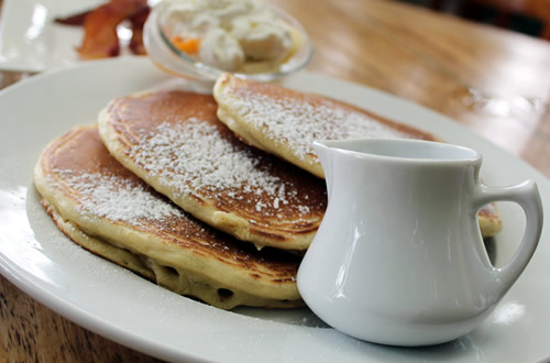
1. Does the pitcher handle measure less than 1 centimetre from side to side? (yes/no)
no
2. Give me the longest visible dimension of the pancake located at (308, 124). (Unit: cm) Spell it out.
fifteen centimetres
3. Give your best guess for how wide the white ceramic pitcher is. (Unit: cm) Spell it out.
nine centimetres
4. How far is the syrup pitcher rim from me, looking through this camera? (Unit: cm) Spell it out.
thirty-four centimetres
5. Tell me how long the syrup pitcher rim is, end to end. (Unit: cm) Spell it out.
six centimetres
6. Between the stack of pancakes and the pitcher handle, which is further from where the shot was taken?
the stack of pancakes
